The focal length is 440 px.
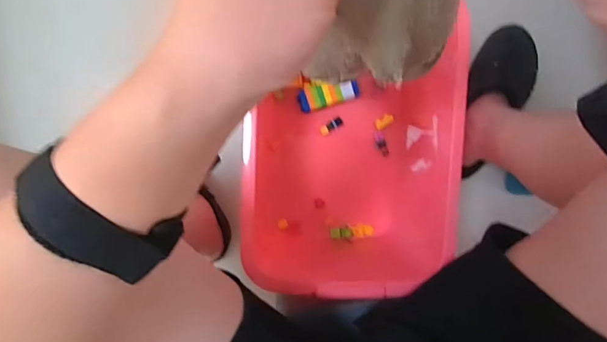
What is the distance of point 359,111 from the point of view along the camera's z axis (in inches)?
29.12

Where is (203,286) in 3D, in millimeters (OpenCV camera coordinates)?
(-83, 96, 370)

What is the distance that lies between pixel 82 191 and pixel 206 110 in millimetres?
60

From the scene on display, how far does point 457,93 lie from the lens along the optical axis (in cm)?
55.7

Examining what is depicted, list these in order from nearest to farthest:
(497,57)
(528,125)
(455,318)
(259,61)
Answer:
1. (259,61)
2. (455,318)
3. (528,125)
4. (497,57)

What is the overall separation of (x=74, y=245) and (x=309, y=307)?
0.40 m

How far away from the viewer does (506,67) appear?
2.273ft

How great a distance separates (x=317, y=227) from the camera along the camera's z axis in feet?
2.45

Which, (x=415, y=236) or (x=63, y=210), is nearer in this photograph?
(x=63, y=210)

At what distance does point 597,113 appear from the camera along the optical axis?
250 mm

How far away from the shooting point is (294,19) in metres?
0.17

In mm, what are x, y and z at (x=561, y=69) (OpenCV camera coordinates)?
(422, -165, 704)

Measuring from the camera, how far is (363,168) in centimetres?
75.2

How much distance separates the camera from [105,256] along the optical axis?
0.20 meters

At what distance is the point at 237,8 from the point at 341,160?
593mm

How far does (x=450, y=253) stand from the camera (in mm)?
556

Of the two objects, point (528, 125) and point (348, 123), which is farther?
point (348, 123)

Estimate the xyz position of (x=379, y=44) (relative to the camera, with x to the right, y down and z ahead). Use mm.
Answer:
(44, -72, 251)

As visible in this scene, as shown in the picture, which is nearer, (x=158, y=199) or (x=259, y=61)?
(x=259, y=61)

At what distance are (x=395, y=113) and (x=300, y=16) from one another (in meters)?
0.59

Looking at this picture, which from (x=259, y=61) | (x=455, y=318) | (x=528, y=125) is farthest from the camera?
(x=528, y=125)

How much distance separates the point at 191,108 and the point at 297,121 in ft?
1.84

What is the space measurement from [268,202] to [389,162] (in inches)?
8.45
